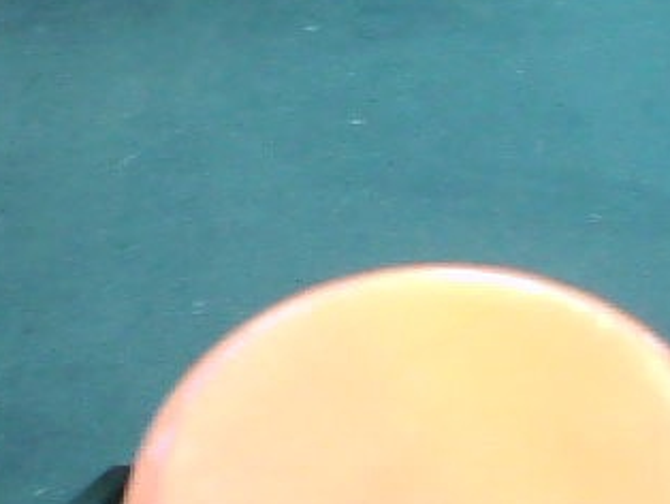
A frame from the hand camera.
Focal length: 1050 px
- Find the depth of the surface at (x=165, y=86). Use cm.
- about 72.3 centimetres
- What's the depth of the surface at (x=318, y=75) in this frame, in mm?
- about 723 millimetres
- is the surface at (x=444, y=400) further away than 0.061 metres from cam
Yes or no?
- yes
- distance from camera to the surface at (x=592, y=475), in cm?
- about 8.3 centimetres
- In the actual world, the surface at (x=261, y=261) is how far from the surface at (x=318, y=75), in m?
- about 0.180 metres
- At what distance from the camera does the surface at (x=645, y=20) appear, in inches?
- about 29.5 inches
